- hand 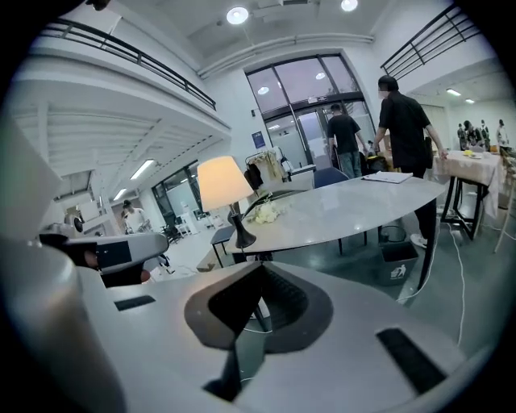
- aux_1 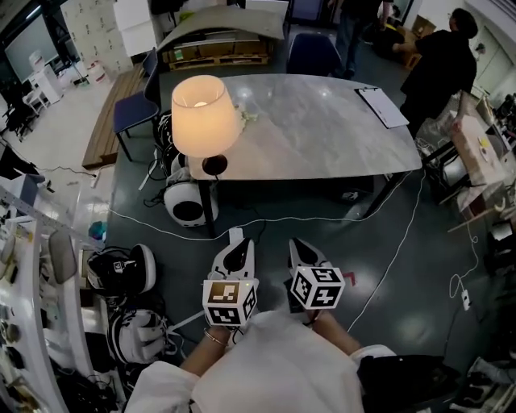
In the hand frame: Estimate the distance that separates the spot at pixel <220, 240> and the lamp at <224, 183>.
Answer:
About 1.15 metres, straight-line.
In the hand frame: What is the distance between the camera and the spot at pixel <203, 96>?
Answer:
2.57 metres from the camera.
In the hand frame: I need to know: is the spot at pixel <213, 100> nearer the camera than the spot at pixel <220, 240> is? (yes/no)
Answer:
No
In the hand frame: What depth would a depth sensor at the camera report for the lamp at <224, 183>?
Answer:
It's 0.41 metres away.
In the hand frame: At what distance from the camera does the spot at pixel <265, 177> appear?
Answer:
3.56 metres from the camera.
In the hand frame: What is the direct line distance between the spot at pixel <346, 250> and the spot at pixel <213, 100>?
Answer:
It's about 4.76 metres.
